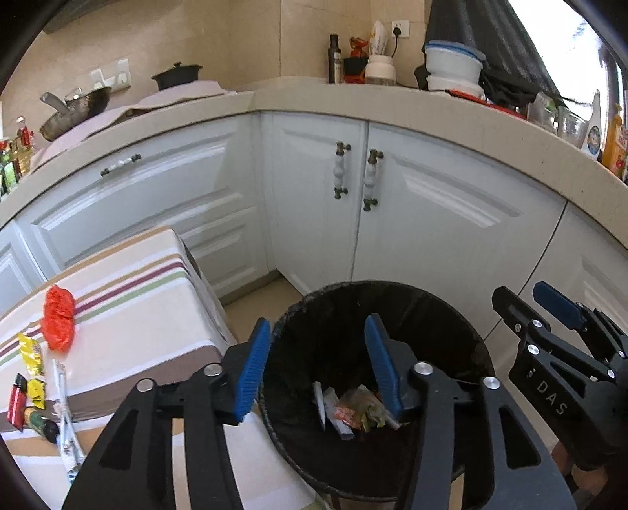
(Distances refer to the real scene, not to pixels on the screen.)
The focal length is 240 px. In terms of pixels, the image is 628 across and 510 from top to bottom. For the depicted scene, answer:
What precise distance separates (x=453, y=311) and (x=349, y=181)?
0.310 metres

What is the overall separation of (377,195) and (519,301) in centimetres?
34.9

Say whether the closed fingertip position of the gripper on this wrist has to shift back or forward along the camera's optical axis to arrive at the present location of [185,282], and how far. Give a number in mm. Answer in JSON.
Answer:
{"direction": "forward", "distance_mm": 89}

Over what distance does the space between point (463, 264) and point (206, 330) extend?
0.365 meters

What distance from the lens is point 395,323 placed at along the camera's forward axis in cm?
32.3

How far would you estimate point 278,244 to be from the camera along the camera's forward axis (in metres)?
0.862

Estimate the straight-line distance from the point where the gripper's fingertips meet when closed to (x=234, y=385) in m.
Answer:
0.066

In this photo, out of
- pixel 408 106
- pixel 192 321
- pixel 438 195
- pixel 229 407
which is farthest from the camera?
pixel 438 195

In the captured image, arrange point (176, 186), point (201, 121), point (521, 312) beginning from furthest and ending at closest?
point (176, 186)
point (201, 121)
point (521, 312)

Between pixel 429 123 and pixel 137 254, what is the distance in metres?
0.427

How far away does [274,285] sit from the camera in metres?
1.024

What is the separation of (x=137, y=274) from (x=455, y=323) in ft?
1.319

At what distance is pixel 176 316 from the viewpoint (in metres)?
0.186

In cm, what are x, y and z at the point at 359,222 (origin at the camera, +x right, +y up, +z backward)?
(8.6, 8.7, -49.3)

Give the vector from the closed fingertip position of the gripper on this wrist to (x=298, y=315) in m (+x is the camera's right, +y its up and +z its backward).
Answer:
(-0.023, -0.026, -0.148)

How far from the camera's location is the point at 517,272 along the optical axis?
25.9 cm

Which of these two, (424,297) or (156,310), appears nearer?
(156,310)

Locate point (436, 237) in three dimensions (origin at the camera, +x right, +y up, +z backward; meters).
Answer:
(0.194, 0.043, -0.360)

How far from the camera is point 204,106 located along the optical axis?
1.542 ft

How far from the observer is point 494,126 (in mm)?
186

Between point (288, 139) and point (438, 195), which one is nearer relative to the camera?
point (438, 195)

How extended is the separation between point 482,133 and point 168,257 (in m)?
0.405

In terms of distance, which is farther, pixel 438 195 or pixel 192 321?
pixel 438 195

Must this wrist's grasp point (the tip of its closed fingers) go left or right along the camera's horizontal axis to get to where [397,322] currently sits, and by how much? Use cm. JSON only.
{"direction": "right", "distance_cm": 11.2}

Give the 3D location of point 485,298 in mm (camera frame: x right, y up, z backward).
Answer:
(272, -56, -320)

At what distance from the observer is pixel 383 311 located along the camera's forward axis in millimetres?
324

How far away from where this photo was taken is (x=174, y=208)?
58.9cm
